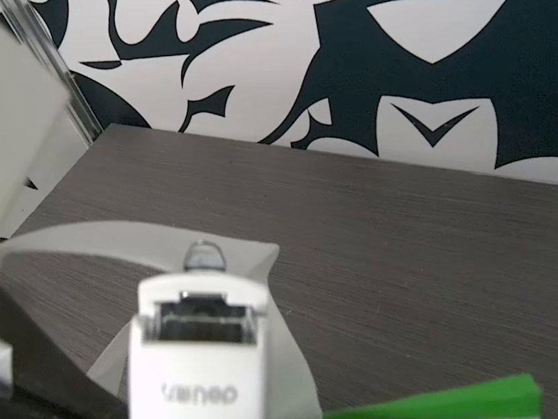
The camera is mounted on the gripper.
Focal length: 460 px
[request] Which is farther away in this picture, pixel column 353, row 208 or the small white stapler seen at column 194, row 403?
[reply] Pixel column 353, row 208.
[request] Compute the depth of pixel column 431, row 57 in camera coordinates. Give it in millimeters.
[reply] 471 mm.
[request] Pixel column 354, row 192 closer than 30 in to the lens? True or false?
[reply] True.
